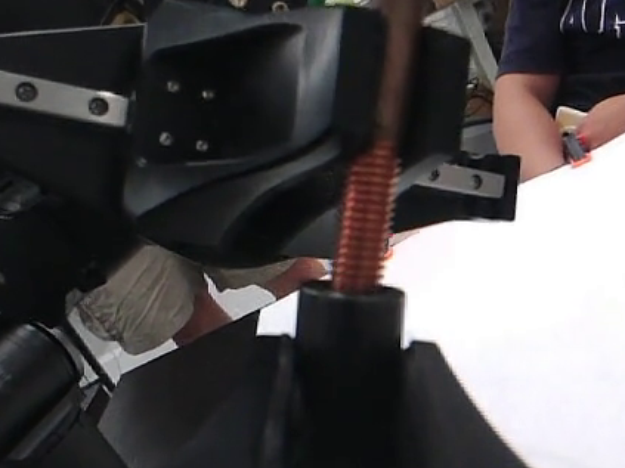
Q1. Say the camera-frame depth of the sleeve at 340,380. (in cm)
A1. I'd say 10.8 centimetres.

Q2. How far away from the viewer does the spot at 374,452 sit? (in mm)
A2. I'd say 109 millimetres.

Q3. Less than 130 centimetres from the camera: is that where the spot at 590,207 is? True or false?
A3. true

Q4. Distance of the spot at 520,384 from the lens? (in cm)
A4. Close to 42.1 centimetres.

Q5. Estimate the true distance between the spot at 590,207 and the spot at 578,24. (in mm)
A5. 506 millimetres

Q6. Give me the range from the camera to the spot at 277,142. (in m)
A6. 0.125 metres or so.

